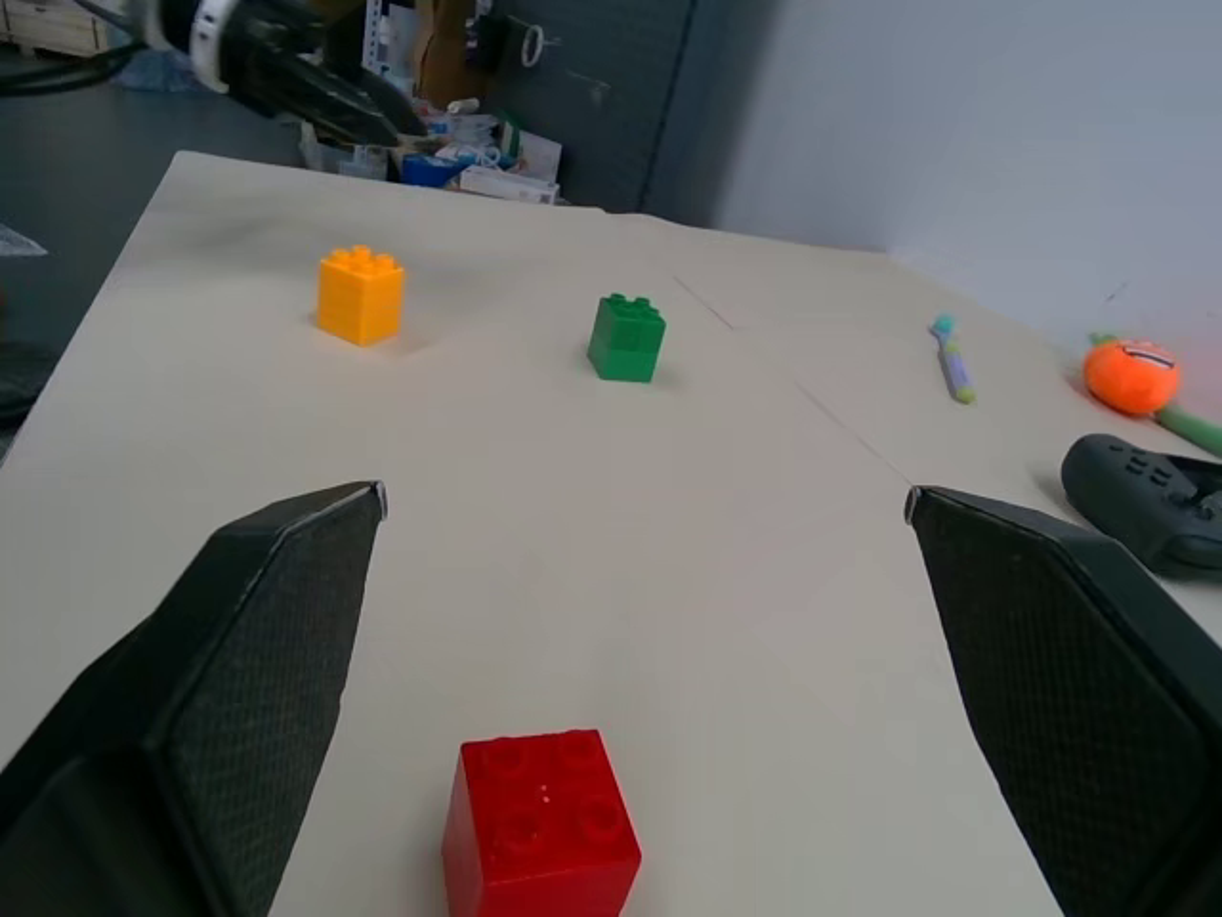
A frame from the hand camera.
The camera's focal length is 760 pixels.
The green cube — depth?
Options: 409 millimeters | 809 millimeters
409 millimeters
how wide the green cube is?
Options: 59 millimeters | 38 millimeters
38 millimeters
